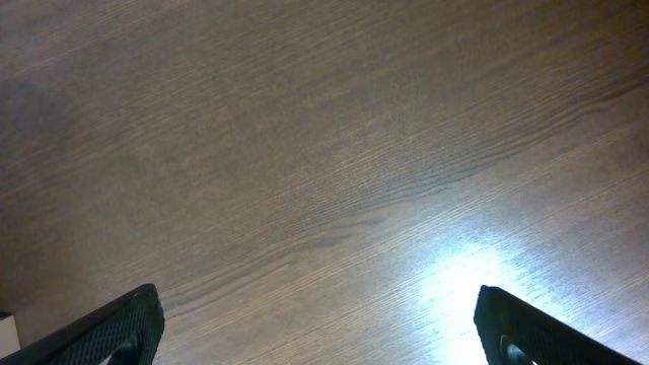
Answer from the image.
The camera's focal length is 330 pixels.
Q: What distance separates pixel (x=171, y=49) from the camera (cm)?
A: The camera is 31.7 cm from pixel (x=171, y=49).
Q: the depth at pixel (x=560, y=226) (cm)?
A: Somewhere near 35.3 cm.
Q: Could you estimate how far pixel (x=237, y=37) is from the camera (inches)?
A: Somewhere near 12.6 in.
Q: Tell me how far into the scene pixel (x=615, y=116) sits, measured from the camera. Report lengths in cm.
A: Roughly 35.3 cm.
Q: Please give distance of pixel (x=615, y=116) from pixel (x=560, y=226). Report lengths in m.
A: ~0.134 m
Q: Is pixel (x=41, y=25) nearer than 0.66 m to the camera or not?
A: Yes.
